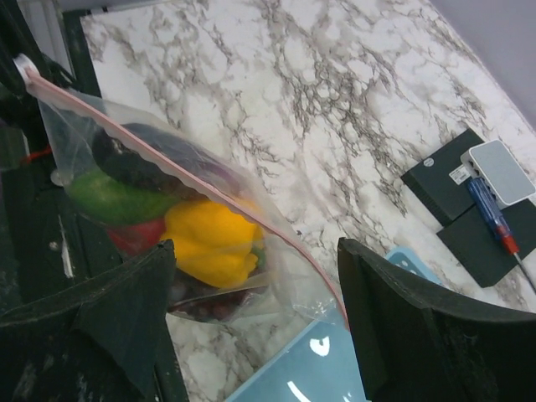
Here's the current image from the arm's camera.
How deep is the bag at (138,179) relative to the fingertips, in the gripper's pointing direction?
7.3 centimeters
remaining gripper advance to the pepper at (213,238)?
6.2 centimeters
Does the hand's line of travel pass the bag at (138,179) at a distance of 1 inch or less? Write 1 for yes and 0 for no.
0
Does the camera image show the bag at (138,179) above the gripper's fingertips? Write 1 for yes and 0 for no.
1
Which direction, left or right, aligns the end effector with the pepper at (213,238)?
left
